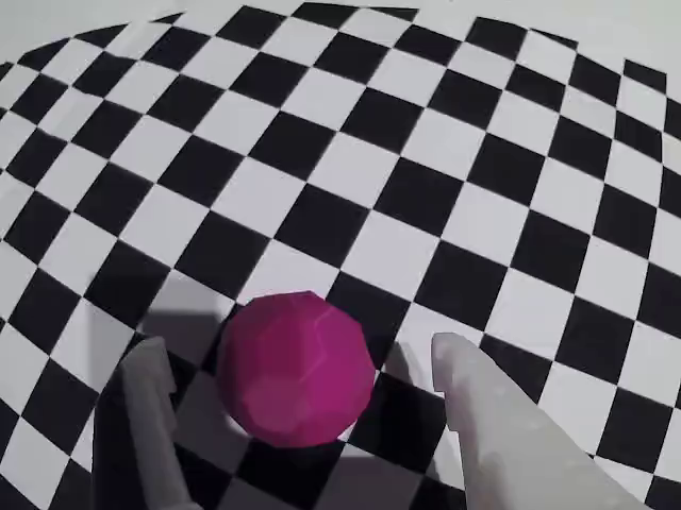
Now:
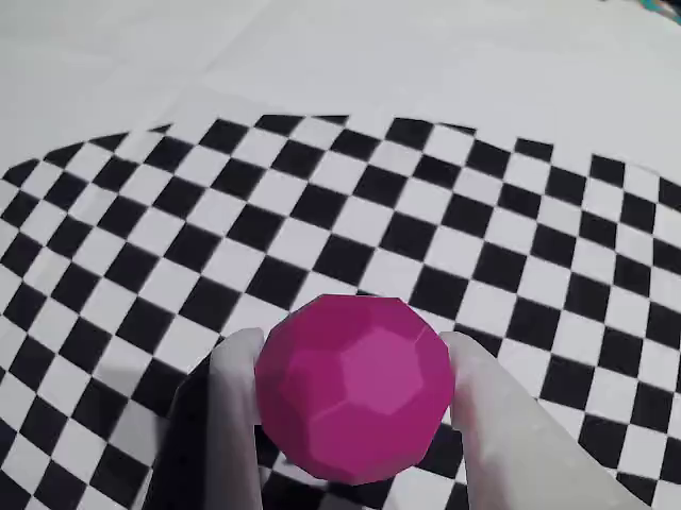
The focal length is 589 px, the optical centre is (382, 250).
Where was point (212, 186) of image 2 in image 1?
[231, 88]
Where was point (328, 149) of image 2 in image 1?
[391, 46]
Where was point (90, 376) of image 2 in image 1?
[49, 356]
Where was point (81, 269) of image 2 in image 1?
[47, 200]
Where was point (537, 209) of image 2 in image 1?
[660, 150]
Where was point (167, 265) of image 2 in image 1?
[162, 194]
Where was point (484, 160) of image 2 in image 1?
[591, 81]
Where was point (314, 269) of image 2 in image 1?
[375, 208]
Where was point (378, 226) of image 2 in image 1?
[464, 152]
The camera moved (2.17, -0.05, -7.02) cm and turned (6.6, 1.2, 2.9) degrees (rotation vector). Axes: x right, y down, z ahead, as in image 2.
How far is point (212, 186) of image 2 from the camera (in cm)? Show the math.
In image 1: (231, 88)
Lens distortion: too large to triangulate
Estimated depth ~ 25.1 cm
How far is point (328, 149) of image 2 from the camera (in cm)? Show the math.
In image 1: (391, 46)
Lens distortion: too large to triangulate
Estimated depth ~ 26.8 cm
